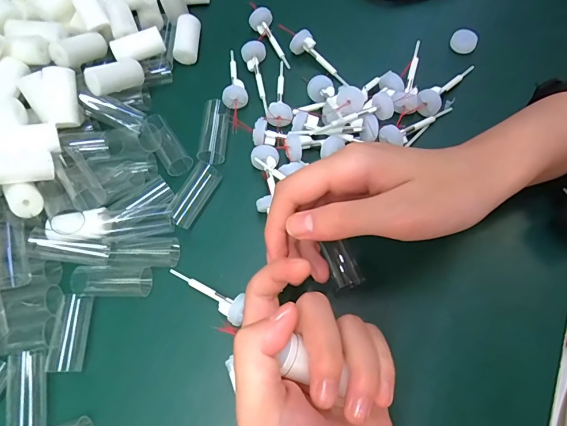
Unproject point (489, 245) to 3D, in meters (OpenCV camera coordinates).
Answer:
(0.144, 0.023, 0.268)

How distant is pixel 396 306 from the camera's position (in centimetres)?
26.1

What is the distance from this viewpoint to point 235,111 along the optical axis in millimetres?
320

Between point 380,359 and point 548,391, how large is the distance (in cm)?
13.0

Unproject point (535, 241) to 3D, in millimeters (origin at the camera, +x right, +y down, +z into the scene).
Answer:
(176, 20, 267)

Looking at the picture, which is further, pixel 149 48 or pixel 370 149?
pixel 149 48

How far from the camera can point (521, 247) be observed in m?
0.266

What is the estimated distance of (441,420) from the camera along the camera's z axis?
0.233 meters

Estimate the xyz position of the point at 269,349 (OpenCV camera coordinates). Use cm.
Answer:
(-0.6, 5.7, 16.2)

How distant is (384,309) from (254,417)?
0.450 feet

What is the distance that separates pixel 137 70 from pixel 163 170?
86 mm

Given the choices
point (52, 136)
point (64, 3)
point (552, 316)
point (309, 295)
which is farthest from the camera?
point (64, 3)

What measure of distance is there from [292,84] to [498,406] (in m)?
0.278

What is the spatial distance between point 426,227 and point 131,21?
0.988 feet

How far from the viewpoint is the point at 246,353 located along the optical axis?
0.161m

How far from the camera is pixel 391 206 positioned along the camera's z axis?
18.3cm

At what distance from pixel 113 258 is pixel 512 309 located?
27.3cm

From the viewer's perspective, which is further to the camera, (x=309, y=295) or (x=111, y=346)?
(x=111, y=346)

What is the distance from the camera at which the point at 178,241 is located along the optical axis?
11.06 inches

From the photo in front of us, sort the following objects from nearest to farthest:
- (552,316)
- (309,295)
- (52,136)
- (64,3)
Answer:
1. (309,295)
2. (552,316)
3. (52,136)
4. (64,3)

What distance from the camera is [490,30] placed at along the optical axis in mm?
336

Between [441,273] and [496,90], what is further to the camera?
[496,90]

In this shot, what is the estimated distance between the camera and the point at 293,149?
0.943 feet
